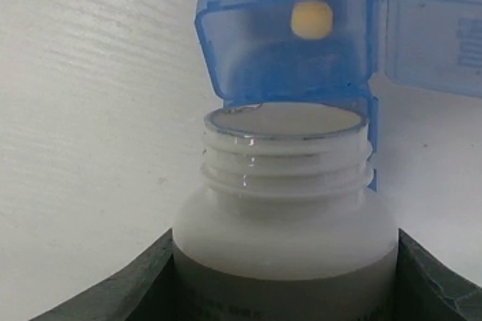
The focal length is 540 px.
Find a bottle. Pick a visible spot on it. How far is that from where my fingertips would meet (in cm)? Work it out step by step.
Where the fingertips would meet: pixel (287, 235), depth ≈ 14.9 cm
Bottle: pixel (286, 242), depth ≈ 9.7 cm
Forward = object depth − fingertip depth = 9.7 − 14.9 = -5.2 cm
Right of the fingertips ≈ 0.0 cm
Down from the fingertips ≈ -0.5 cm
Distance = √(forward² + right² + down²) = √((-5.2)² + 0.0² + (-0.5)²) = 5.2 cm
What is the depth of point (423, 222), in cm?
21.6
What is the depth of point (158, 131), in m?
0.168
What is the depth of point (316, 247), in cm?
9.8
